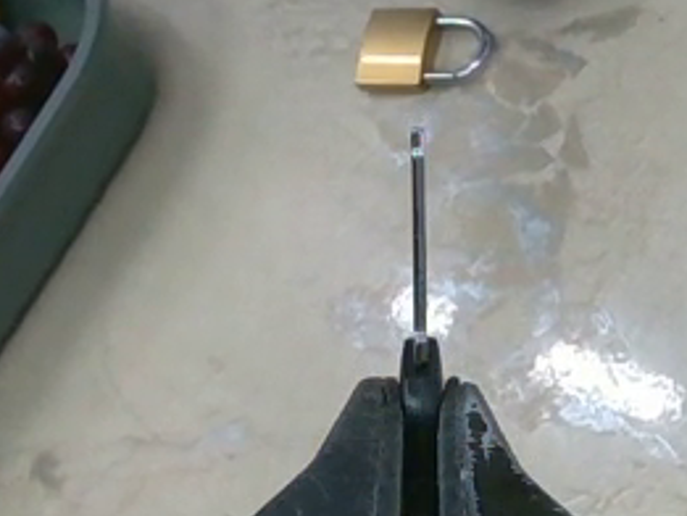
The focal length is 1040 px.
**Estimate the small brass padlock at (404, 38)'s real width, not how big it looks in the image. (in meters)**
A grasp on the small brass padlock at (404, 38) requires a jaw opening of about 0.033 metres.

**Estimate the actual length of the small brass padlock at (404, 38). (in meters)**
The physical length of the small brass padlock at (404, 38) comes to roughly 0.056 metres.

